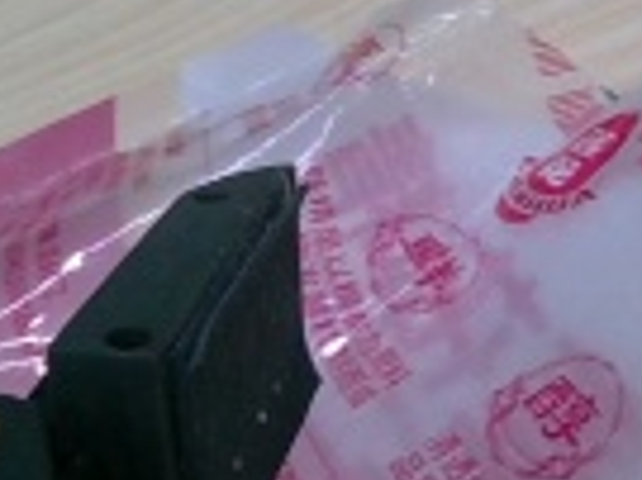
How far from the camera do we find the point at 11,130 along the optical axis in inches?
10.15

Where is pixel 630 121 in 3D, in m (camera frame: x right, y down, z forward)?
(0.048, -0.018, 0.154)

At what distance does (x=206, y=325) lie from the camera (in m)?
0.08

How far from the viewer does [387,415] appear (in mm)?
147

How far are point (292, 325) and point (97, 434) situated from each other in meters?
0.03

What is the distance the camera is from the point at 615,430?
0.13 metres

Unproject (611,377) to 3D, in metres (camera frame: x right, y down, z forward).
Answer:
(0.038, 0.018, 0.132)

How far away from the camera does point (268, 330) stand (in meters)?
0.09

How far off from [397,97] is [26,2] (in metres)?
0.15

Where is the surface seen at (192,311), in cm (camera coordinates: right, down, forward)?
(-0.9, 0.5, 8.1)

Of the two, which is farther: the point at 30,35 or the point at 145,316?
the point at 30,35

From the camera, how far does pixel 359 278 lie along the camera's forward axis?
6.24 inches

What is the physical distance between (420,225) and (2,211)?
0.239ft

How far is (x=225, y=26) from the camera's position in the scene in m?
0.26

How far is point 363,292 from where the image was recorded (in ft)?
0.52

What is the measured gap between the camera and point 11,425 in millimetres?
75

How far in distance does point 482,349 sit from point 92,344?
79 mm

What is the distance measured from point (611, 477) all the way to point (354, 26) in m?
0.15

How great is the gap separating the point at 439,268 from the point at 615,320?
29 mm
